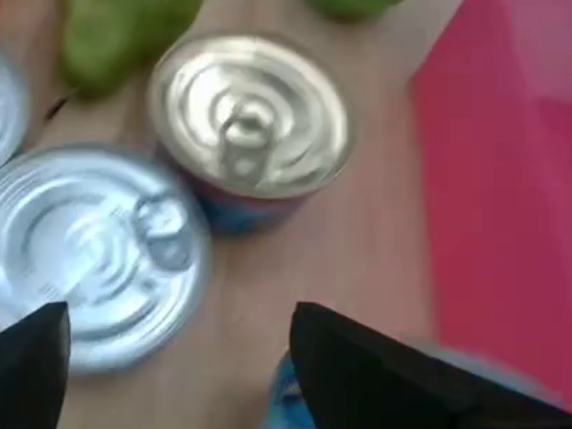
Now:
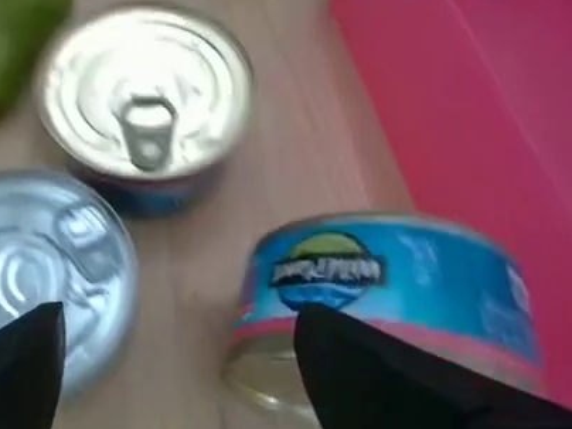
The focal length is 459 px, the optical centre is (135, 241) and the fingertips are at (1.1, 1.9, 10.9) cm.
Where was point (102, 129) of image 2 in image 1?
[201, 136]
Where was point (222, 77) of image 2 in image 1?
[324, 124]
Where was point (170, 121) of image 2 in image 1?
[266, 147]
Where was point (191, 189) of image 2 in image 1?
[271, 213]
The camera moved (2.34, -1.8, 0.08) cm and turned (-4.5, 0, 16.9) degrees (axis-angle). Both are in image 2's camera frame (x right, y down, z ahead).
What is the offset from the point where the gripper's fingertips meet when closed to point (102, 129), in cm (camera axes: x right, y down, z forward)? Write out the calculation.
Match in image 1: (201, 136)
Lens distortion: small
Without the rotation = (201, 136) rotated by (4.5, 0, -16.9) degrees = (163, 83)
Shift in x = 163 - 102 = 61 px
Pixels from centre = 163 - 135 = 28 px
Depth = (focal length * move right - pixels from centre * move ahead) / shift = (459 * 2.34 - 28 * 0.08) / 61 = (1074.06 - 2.24) / 61 = 1071.82 / 61 = 17.6 cm
Right of the camera = (x - centre x) * depth / focal length = (102 - 135) * 17.6 / 459 = -1.3 cm
Down from the camera = (y - centre y) * depth / focal length = (129 - 241) * 17.6 / 459 = -4.3 cm
From the fingertips = (right, down, depth) - fingertips = (-1.3, -4.3, 17.6) - (1.1, 1.9, 10.9) = (-2.4, -6.2, 6.7) cm
Is that point where the fingertips would close? no
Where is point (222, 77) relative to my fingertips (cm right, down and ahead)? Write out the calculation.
Match in image 1: (324, 124)
Lens distortion: small
Without the rotation = (324, 124) rotated by (4.5, 0, -16.9) degrees = (281, 33)
Shift in x = 281 - 222 = 59 px
Pixels from centre = 281 - 135 = 146 px
Depth = (focal length * move right - pixels from centre * move ahead) / shift = (459 * 2.34 - 146 * 0.08) / 59 = (1074.06 - 11.68) / 59 = 1062.38 / 59 = 18.0 cm
Right of the camera = (x - centre x) * depth / focal length = (222 - 135) * 18.0 / 459 = 3.4 cm
Down from the camera = (y - centre y) * depth / focal length = (77 - 241) * 18.0 / 459 = -6.4 cm
From the fingertips = (right, down, depth) - fingertips = (3.4, -6.4, 18.0) - (1.1, 1.9, 10.9) = (2.3, -8.3, 7.1) cm
Is that point where the fingertips would close? no
